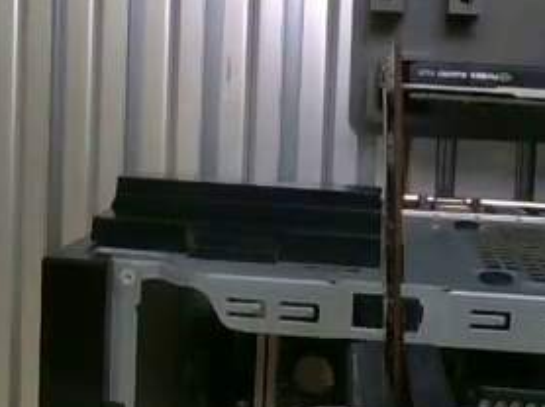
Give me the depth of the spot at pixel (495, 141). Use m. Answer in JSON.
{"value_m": 0.375}

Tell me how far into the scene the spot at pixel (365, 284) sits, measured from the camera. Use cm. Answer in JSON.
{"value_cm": 22.1}

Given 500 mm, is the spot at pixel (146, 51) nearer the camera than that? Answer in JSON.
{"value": true}

